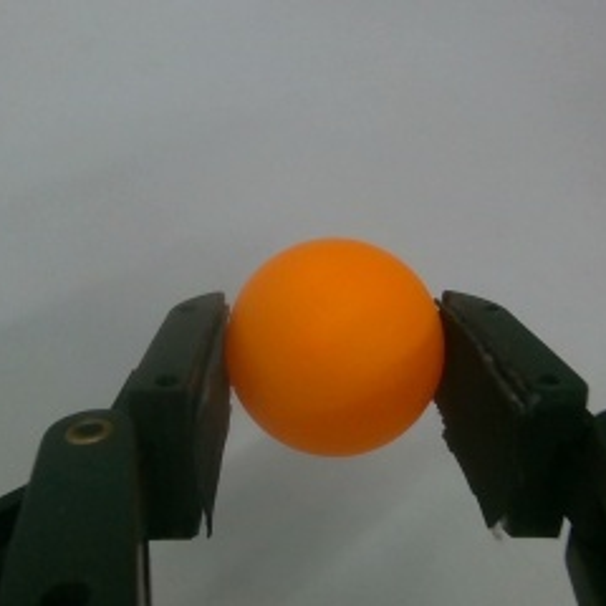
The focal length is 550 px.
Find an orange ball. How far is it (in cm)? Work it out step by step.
Pixel: (334, 339)
Endpoints: (334, 238), (334, 453)
Span in pixels = 453 - 238 = 215 px
True span ≈ 3.4 cm
Distance from the camera = focal length * true span / span in pixels = 550 * 3.4 / 215 = 8.7 cm
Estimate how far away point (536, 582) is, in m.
0.165
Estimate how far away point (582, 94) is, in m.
0.303
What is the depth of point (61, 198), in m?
0.194
